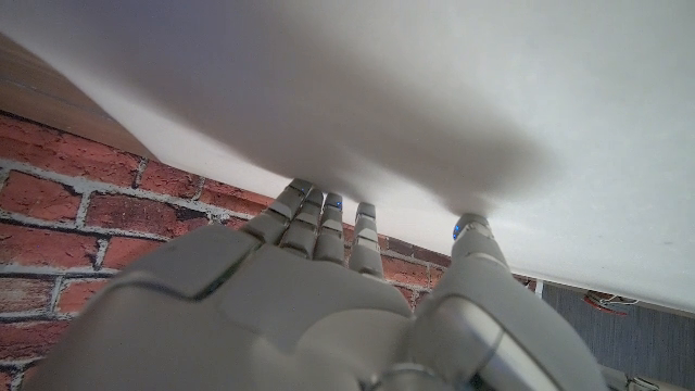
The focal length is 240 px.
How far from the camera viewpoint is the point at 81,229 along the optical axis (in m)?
0.414

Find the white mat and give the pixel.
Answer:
(436, 88)

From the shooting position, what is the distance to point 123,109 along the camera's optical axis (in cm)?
12.7

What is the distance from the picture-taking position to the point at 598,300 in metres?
0.416

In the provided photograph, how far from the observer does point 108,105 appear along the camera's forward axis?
0.128 m

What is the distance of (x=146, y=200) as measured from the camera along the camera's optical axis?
46.1 cm

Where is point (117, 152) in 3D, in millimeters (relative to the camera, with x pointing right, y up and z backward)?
(-419, 85, -432)

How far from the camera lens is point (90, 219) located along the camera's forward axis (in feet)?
1.373

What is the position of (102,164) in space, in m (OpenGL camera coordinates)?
(-0.438, 0.064, -0.423)

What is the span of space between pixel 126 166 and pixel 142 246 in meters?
0.140

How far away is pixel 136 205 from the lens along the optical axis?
453mm

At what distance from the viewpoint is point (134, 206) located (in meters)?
0.451
